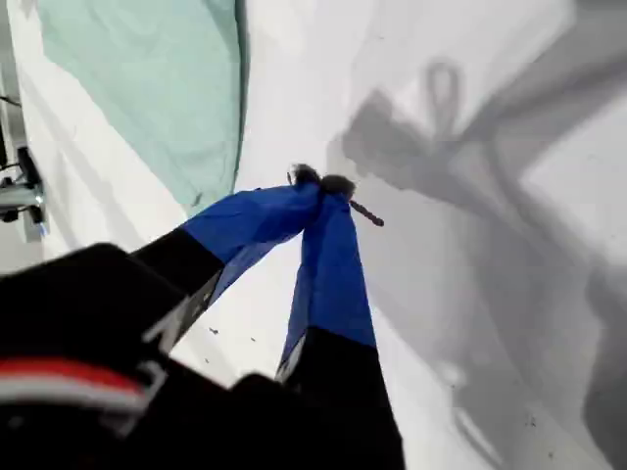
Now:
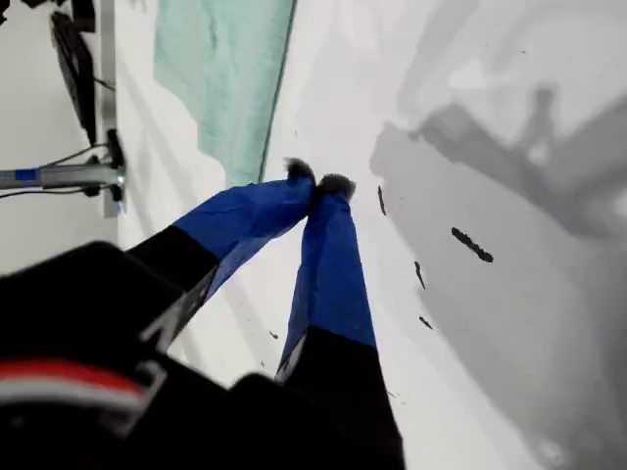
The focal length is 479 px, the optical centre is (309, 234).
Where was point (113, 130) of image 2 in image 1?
[23, 148]
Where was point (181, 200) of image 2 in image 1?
[106, 216]
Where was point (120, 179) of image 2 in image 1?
[39, 199]
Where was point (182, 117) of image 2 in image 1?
[96, 127]
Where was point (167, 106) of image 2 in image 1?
[78, 118]
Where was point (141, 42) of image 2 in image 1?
[43, 55]
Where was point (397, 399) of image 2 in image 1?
hidden
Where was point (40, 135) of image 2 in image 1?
out of view
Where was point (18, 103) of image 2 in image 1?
out of view
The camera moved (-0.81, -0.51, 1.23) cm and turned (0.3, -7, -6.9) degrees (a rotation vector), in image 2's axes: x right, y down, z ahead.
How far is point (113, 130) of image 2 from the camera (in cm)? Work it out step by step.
Same point in image 1: (23, 148)
Lens distortion: small
Corrected for the turn = (23, 148) rotated by (-0.3, 7, 6.9) degrees = (109, 127)
Disparity in x = 109 - 113 = -4 px, too small to triangulate
Estimated depth ≈ 69.4 cm
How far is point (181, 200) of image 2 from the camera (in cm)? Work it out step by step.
Same point in image 1: (106, 216)
Lens distortion: small
Corrected for the turn = (106, 216) rotated by (-0.3, 7, 6.9) degrees = (175, 199)
Disparity in x = 175 - 181 = -6 px, too small to triangulate
Estimated depth ≈ 48.6 cm
